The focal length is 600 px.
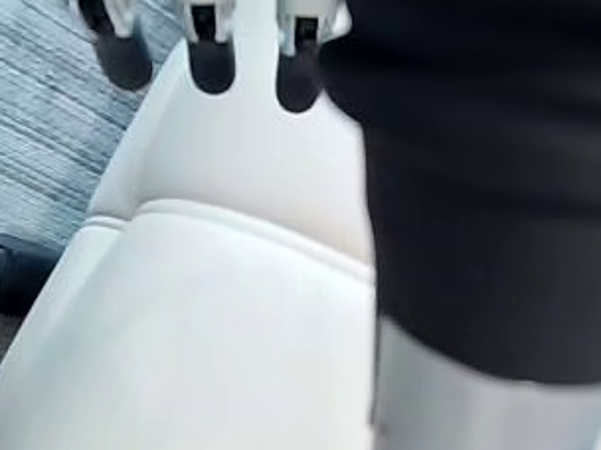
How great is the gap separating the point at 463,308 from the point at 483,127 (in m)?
0.02

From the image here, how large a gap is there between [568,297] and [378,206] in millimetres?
19

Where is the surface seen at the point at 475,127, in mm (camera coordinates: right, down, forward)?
(14, -8, 48)

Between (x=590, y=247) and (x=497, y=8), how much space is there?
0.02 metres

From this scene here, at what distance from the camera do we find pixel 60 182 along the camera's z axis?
551 millimetres

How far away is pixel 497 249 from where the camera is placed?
0.05m

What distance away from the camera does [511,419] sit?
0.06 m

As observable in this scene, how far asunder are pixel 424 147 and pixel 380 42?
0.033 feet

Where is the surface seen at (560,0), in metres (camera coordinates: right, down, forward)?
(0.019, -0.017, 0.044)

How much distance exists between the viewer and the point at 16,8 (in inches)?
21.12

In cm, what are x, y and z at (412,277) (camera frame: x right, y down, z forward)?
(1.1, 0.5, 5.8)

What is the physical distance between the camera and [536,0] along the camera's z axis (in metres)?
0.04

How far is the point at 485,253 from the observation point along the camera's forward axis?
0.172 feet

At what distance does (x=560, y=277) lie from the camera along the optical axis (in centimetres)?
5.2

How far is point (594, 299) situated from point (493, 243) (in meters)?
0.01

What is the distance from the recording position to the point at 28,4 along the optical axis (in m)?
0.54

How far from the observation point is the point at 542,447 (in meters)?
0.06

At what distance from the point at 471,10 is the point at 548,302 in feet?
0.09
